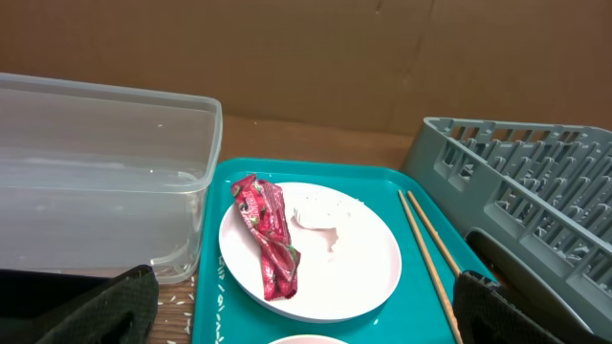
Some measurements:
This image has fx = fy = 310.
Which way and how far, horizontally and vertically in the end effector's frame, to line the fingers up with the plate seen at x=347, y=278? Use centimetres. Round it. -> It's 4 cm to the right and 15 cm down in the gripper's frame.
